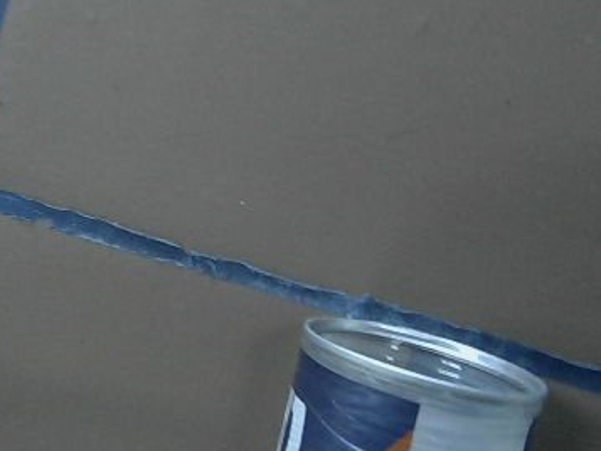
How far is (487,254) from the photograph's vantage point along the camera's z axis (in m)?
0.29

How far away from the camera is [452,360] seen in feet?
0.94

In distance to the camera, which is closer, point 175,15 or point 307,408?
point 307,408

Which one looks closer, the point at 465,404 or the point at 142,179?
the point at 465,404

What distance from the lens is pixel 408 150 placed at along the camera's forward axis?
29.1 centimetres

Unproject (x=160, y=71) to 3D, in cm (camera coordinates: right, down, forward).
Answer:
(-5.4, -5.9, 29.7)

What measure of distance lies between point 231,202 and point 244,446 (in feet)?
0.30

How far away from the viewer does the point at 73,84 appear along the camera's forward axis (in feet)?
0.98

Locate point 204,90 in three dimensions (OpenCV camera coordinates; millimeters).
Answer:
(-37, -52, 296)

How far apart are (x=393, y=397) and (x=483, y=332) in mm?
78

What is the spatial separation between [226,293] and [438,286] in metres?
0.08

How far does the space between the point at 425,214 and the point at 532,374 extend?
0.07m

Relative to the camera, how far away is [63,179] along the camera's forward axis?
11.85 inches

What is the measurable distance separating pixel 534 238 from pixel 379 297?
59 mm

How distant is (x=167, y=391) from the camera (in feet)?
0.98

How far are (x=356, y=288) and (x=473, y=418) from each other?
8.0 centimetres

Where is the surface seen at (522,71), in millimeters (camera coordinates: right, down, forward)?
(79, -55, 287)

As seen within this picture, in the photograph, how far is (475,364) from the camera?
28.4 centimetres

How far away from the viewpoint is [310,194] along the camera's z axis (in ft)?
0.96

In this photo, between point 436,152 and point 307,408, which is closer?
point 307,408

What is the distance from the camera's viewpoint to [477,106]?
0.948 ft
